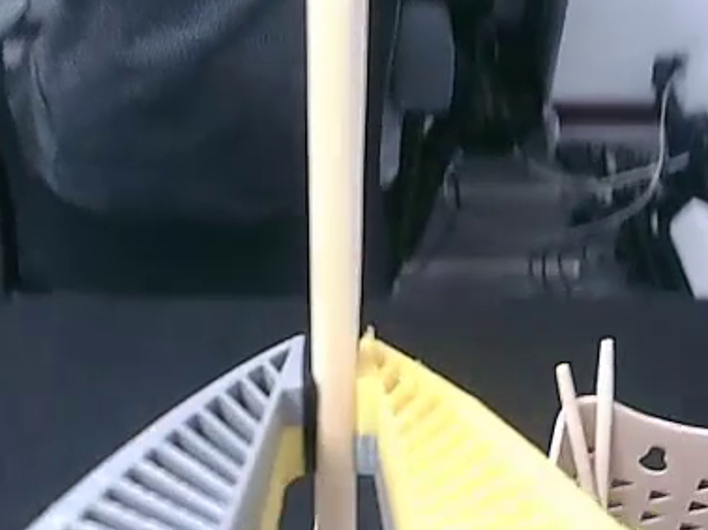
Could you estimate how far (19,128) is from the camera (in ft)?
2.833

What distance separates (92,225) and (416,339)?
0.496m

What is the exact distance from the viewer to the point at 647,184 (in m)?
1.853

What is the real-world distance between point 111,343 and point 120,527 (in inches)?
19.80

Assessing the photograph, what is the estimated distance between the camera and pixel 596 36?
1906 millimetres

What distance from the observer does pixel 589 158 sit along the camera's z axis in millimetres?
1961

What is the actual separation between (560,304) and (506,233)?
1.241 m

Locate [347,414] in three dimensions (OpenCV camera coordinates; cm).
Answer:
(-0.1, 2.2, 12.5)

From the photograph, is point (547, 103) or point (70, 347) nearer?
point (70, 347)

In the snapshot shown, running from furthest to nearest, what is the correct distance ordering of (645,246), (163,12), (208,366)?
(645,246) > (163,12) > (208,366)

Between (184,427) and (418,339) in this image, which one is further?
(418,339)

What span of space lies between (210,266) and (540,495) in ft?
2.885

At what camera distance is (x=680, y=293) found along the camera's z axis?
1.541 m

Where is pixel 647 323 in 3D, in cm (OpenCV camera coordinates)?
(19.9, 3.9, 58.3)

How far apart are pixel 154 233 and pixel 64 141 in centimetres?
14.2

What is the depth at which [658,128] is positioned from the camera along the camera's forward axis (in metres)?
1.987

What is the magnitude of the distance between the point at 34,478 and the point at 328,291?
1.441 feet

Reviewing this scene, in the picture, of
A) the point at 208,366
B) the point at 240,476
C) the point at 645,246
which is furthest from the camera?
the point at 645,246

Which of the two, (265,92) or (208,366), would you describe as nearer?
(208,366)

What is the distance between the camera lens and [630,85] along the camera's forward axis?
197.1 cm

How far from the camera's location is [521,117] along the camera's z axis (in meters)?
2.035

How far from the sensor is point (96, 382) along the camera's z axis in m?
0.550

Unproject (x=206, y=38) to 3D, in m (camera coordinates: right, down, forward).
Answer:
(-0.131, -0.201, 0.746)
